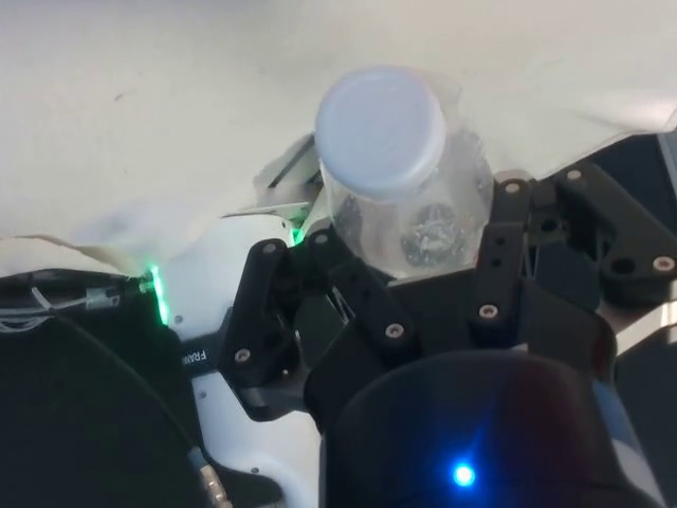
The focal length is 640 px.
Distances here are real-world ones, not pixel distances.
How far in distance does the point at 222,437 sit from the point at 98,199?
0.25m

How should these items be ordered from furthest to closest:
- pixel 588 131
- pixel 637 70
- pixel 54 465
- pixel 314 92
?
pixel 54 465 → pixel 588 131 → pixel 637 70 → pixel 314 92

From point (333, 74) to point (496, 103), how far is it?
17.8 centimetres

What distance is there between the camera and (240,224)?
614 mm

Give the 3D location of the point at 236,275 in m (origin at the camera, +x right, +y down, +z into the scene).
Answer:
(-0.099, 0.009, 0.607)

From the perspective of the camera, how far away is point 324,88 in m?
0.41

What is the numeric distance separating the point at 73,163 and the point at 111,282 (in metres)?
0.29

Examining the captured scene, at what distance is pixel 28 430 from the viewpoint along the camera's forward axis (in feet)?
2.73

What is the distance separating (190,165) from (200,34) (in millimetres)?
185

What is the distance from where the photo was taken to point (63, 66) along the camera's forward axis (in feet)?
1.05

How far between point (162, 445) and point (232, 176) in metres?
0.47

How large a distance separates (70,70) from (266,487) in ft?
1.45

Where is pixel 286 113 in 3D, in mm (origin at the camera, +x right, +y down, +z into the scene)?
(-37, -104, 440)

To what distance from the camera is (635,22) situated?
0.43 meters

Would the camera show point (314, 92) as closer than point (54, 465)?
Yes

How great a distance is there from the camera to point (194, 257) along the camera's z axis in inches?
23.91

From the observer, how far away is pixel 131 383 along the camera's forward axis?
0.86 m

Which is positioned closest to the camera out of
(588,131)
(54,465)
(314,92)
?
(314,92)

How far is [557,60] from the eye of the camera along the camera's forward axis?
464 millimetres

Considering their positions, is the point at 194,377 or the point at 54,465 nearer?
the point at 194,377

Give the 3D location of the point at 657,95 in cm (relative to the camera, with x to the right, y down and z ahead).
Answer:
(29.3, -15.7, 60.1)

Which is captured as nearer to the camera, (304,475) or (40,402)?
(304,475)

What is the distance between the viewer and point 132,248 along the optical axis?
0.61m
